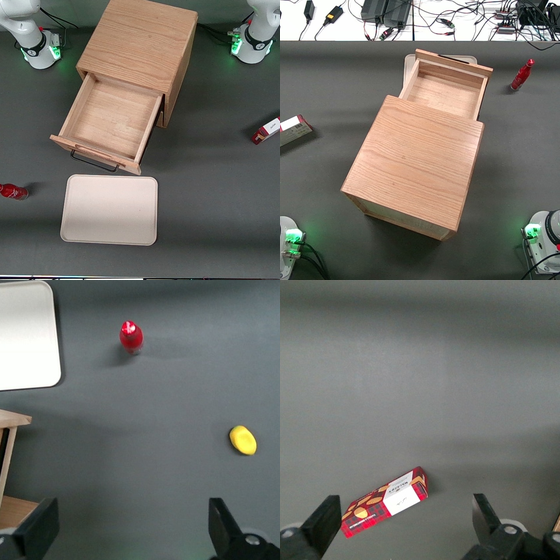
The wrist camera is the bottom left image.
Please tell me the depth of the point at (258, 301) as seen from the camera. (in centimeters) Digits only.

66.2

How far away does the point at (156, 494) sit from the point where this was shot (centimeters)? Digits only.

72.1

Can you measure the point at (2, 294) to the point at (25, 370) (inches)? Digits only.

8.0

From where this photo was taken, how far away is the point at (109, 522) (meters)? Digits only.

0.730

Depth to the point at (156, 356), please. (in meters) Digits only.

0.680

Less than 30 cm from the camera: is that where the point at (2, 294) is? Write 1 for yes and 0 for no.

0

